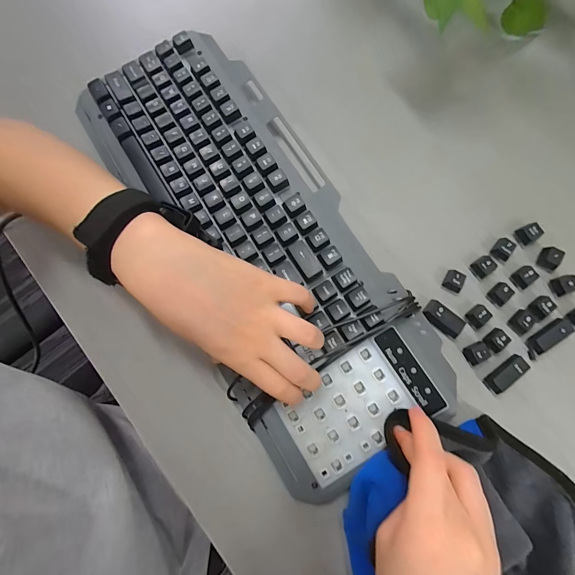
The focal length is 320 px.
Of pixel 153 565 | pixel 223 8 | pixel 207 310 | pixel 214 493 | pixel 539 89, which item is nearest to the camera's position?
pixel 207 310

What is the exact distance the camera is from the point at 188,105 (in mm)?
306

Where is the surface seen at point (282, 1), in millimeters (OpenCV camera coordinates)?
(-7, -458, 517)

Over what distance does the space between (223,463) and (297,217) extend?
215 millimetres

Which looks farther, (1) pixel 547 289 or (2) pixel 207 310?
(1) pixel 547 289

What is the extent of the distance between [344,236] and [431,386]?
0.142m

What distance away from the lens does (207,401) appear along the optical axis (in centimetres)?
27.9

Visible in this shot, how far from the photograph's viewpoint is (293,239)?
0.278 metres

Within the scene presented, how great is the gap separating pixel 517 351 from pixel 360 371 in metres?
0.139

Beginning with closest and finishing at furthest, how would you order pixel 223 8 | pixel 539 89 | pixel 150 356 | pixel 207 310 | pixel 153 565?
pixel 207 310 < pixel 153 565 < pixel 150 356 < pixel 539 89 < pixel 223 8

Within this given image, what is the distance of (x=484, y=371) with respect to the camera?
277mm

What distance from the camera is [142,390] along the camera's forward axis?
28.6 cm

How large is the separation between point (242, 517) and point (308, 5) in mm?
714

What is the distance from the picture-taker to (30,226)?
0.310 meters

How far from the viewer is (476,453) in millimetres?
229

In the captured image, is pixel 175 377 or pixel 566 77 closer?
pixel 175 377

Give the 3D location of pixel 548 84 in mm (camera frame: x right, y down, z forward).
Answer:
(274, -213, 339)

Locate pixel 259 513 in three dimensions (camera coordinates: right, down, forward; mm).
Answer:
(-22, 179, 257)

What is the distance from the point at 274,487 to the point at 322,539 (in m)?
0.057

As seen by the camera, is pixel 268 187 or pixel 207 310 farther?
pixel 268 187

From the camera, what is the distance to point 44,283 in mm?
303

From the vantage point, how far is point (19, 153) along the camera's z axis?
220 mm

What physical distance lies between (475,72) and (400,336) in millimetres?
291
